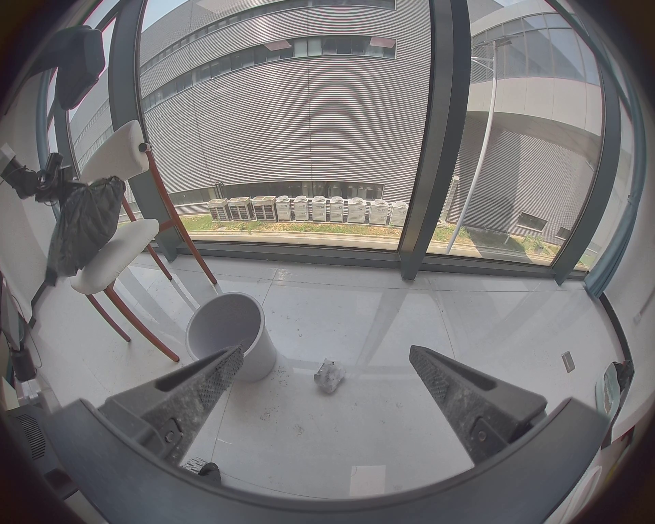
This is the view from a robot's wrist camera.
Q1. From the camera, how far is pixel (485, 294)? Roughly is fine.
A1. The picture puts pixel (485, 294) at a depth of 744 millimeters.

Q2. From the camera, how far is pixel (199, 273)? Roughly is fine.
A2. The picture puts pixel (199, 273) at a depth of 881 millimeters.

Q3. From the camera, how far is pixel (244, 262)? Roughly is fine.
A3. The picture puts pixel (244, 262) at a depth of 947 millimeters.

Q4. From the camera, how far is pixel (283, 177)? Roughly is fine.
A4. The picture puts pixel (283, 177) at a depth of 761 millimeters.

